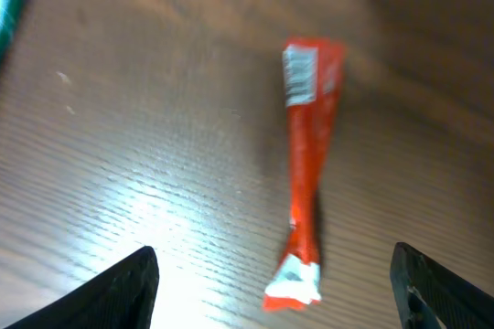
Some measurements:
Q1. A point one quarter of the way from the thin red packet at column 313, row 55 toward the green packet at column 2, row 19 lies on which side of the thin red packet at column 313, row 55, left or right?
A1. left

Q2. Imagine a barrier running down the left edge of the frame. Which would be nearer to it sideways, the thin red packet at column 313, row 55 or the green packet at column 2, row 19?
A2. the green packet

